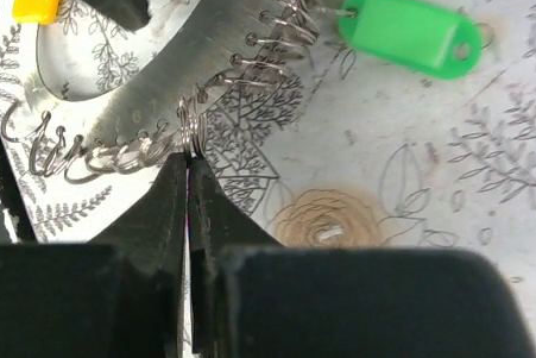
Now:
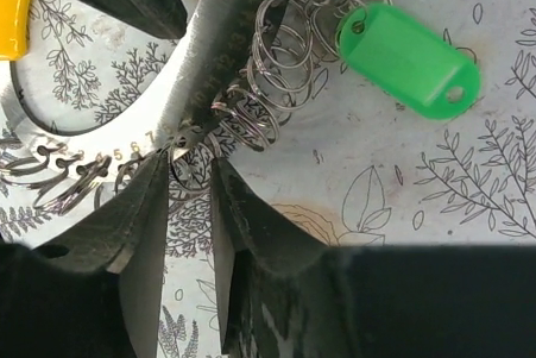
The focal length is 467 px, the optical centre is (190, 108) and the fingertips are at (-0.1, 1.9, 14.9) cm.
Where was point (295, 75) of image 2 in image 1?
[323, 57]
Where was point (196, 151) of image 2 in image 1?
[231, 137]
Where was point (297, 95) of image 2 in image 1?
[326, 77]
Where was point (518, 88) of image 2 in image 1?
out of view
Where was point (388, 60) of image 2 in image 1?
[391, 32]
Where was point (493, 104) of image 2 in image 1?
[516, 76]
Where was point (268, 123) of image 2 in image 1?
[300, 105]
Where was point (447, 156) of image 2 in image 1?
[479, 131]
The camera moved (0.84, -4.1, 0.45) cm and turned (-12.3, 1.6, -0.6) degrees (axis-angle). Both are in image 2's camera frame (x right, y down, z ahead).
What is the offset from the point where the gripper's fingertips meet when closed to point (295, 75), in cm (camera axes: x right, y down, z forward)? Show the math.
Match in image 1: (323, 57)
Lens distortion: small
With the camera's turn undone = (323, 57) rotated by (12.3, -1.6, 0.6) degrees = (316, -46)
Shift in y = -46 - 75 = -121 px
Pixels from centre = -46 - 108 = -154 px
Depth = (focal length × move down - pixels from centre × move ahead) / shift = (467 × (-4.1) - (-154) × 0.45) / (-121) = (-1914.7 - (-69.3)) / (-121) = -1845.4 / (-121) = 15.3 cm
Right of the camera = (x - centre x) × depth / focal length = (295 - 190) × 15.3 / 467 = 3.4 cm
Down from the camera = (y - centre y) × depth / focal length = (75 - 108) × 15.3 / 467 = -1.1 cm
From the fingertips = (right, down, depth) - fingertips = (3.4, -1.1, 15.3) - (-0.1, 1.9, 14.9) = (3.5, -3.0, 0.4) cm
Would the fingertips close on that exact spot? no
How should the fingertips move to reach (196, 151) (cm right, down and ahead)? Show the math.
Match in image 1: (231, 137)
Lens distortion: small
With the camera's turn undone = (231, 137) rotated by (12.3, -1.6, 0.6) degrees = (218, 37)
Shift in y = 37 - 151 = -114 px
Pixels from centre = 37 - 108 = -71 px
Depth = (focal length × move down - pixels from centre × move ahead) / shift = (467 × (-4.1) - (-71) × 0.45) / (-114) = (-1914.7 - (-31.95)) / (-114) = -1882.75 / (-114) = 16.5 cm
Right of the camera = (x - centre x) × depth / focal length = (196 - 190) × 16.5 / 467 = 0.2 cm
Down from the camera = (y - centre y) × depth / focal length = (151 - 108) × 16.5 / 467 = 1.5 cm
From the fingertips = (right, down, depth) - fingertips = (0.2, 1.5, 16.5) - (-0.1, 1.9, 14.9) = (0.3, -0.4, 1.6) cm
Would the fingertips close on that exact spot? maybe
